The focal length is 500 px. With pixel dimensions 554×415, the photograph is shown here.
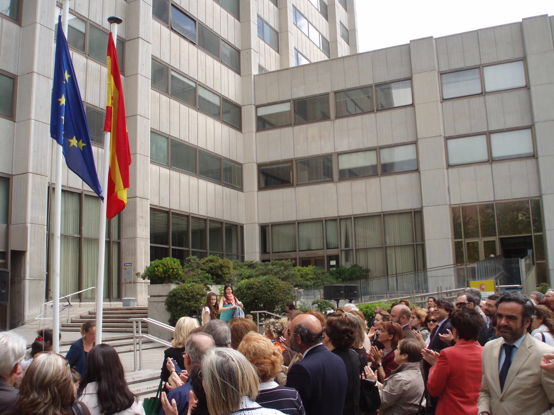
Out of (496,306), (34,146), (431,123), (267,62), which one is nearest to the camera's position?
(496,306)

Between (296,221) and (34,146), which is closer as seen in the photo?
(34,146)

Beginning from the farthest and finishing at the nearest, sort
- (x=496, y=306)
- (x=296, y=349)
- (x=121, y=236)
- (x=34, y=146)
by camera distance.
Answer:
(x=121, y=236), (x=34, y=146), (x=496, y=306), (x=296, y=349)

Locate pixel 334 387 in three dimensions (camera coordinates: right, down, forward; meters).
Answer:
(0.47, 1.47, 4.10)

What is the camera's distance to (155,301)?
1681 centimetres

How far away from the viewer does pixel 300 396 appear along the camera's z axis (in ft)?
12.6

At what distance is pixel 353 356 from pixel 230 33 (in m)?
26.4

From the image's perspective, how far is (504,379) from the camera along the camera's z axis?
12.8ft

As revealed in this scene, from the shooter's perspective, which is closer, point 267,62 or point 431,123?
point 431,123

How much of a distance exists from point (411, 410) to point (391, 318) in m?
1.77

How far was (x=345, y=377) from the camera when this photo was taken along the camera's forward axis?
4.23 m

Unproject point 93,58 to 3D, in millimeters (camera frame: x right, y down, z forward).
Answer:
(-7335, -5970, 20109)

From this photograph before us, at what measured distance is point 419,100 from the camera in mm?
25406

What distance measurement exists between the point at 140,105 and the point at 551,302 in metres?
18.4

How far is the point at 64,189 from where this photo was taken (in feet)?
61.1

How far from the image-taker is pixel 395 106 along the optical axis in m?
26.2

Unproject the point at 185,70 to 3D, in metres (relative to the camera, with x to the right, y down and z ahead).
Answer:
(-4.52, -6.77, 24.78)

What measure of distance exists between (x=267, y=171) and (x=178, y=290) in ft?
43.6

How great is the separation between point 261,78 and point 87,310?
55.0ft

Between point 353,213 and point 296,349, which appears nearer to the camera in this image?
point 296,349

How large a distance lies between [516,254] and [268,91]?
634 inches

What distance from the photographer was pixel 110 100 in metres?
8.34

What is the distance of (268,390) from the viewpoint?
359cm
